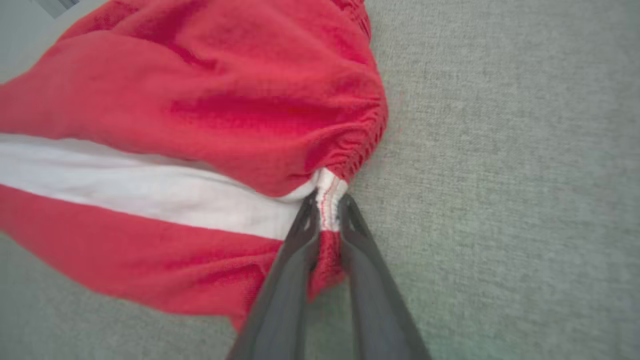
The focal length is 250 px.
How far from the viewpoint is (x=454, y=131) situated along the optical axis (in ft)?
0.356

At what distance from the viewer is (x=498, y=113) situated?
0.354 ft

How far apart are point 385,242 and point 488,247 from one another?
36 mm

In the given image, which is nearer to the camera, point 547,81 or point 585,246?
point 585,246

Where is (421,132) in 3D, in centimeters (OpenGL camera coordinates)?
(4.6, 2.1, -11.1)

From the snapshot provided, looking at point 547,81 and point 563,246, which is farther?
point 547,81

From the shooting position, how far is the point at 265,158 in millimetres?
90

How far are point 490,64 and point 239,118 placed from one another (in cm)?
12.3

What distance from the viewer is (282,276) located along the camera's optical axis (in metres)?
0.064

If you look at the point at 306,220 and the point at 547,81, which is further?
the point at 547,81

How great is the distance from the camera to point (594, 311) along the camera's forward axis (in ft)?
0.244

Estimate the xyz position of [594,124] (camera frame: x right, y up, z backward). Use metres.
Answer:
(0.113, 0.023, -0.097)

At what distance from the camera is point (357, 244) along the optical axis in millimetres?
74

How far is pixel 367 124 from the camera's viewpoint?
0.316 feet

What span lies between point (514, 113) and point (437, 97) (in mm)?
33

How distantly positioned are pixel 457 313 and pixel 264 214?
7.7 cm

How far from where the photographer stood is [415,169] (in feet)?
0.345

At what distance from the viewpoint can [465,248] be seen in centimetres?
9.0

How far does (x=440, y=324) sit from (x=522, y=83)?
112 mm

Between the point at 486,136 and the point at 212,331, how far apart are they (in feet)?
0.460

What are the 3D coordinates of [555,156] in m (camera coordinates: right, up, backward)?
(0.093, 0.009, -0.095)
